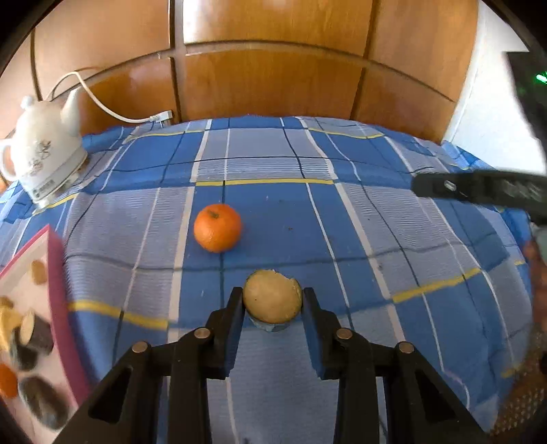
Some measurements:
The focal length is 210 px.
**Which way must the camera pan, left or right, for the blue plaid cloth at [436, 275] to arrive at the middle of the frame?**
right

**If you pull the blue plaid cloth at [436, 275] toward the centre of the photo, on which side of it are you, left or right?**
left

